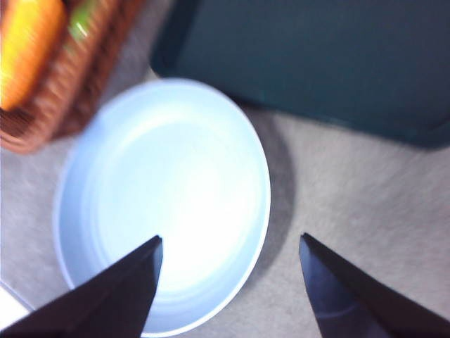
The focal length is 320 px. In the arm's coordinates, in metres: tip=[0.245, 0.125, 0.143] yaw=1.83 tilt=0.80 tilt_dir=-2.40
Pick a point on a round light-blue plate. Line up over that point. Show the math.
Round light-blue plate: at (105, 183)
Spot straight below the gripper: (300, 256)
Gap right in the picture ≈ -0.180 m
Gap up in the picture ≈ 0.069 m
Picture right, in the arm's axes = (cos(yaw), sin(yaw)) = (cos(1.83), sin(1.83)) = (-0.256, 0.967)
Picture up, in the arm's axes = (-sin(yaw), cos(yaw)) = (-0.967, -0.256)
Move = gap right × picture right + gap up × picture up = -0.180 × (-0.256, 0.967) + 0.069 × (-0.967, -0.256) = (-0.021, -0.192) m
Goal = tip + move = (0.245, 0.125) + (-0.021, -0.192) = (0.224, -0.067) m
Length of the move = √((-0.021)² + (-0.192)²) = 0.193 m
Lined up to begin with (within 0.02 m)? 0.193 ≥ 0.02, so no
